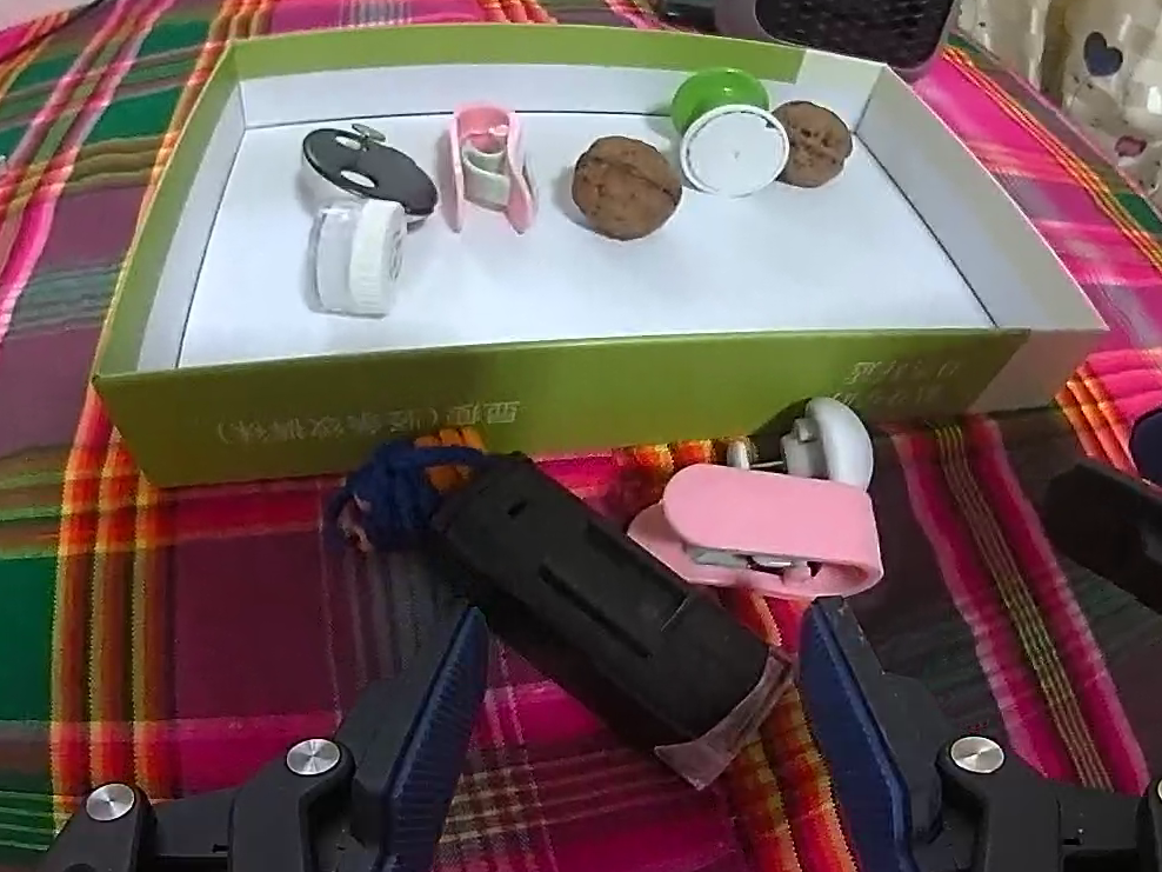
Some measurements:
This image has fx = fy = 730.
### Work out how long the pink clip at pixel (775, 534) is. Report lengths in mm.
47

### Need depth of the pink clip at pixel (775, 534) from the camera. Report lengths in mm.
129

